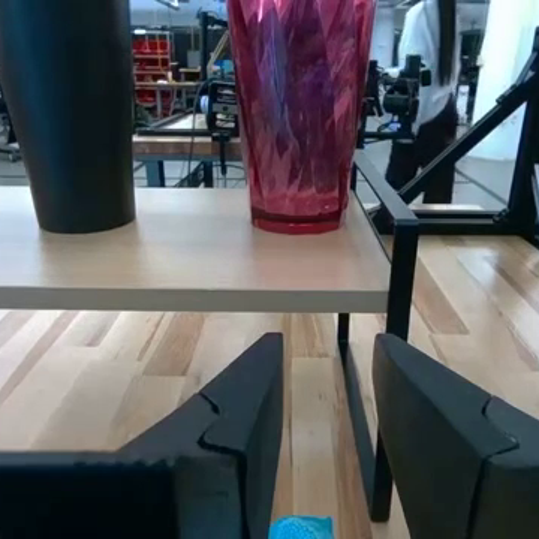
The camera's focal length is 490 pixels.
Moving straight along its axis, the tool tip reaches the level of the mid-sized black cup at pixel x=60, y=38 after 17cm.
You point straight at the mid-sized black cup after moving 13cm left and 8cm up.
